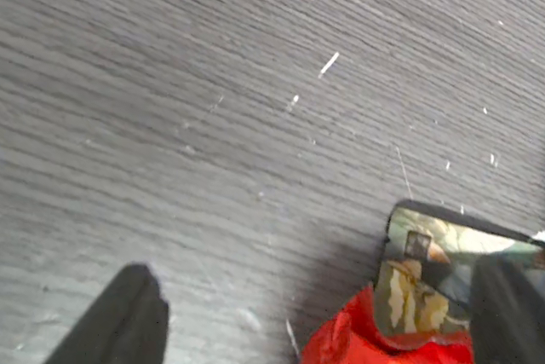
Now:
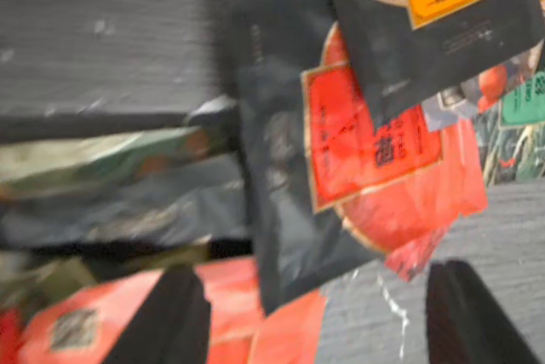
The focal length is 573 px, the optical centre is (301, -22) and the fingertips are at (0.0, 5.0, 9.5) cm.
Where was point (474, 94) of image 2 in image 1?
out of view
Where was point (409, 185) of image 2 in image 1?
out of view
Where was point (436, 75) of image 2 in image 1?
out of view
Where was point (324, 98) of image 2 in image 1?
out of view
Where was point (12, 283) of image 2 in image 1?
[453, 324]
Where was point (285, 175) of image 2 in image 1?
out of view
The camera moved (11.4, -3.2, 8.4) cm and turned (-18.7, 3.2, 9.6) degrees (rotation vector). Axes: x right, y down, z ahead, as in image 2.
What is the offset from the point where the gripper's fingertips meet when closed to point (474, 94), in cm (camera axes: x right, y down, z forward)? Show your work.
Match in image 1: out of view, so can't triangulate
Depth by eye ~ 18.6 cm
Right of the camera ~ 5.6 cm
Down from the camera ~ 3.5 cm
From the fingertips = (right, down, depth) - fingertips = (5.6, 3.5, 18.6) - (0.0, 5.0, 9.5) = (5.6, -1.5, 9.1) cm
Is that point where the fingertips would close? no
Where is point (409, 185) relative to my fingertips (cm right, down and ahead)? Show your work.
Match in image 1: out of view, so can't triangulate
Depth by eye ~ 17.9 cm
Right of the camera ~ 3.4 cm
Down from the camera ~ 6.0 cm
From the fingertips = (right, down, depth) - fingertips = (3.4, 6.0, 17.9) - (0.0, 5.0, 9.5) = (3.4, 1.0, 8.4) cm
Is that point where the fingertips would close? no
